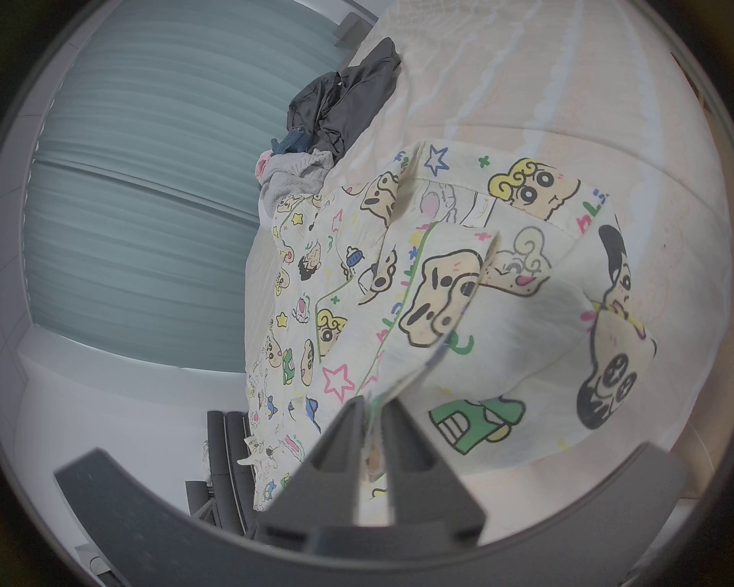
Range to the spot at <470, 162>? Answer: 10.4 centimeters
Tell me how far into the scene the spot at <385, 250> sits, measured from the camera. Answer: 15.6 centimeters
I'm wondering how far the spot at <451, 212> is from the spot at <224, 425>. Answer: 212.2 centimeters
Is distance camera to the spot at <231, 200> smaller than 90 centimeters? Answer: nope
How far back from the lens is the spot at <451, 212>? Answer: 12.4 centimeters
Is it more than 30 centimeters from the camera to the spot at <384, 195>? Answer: nope
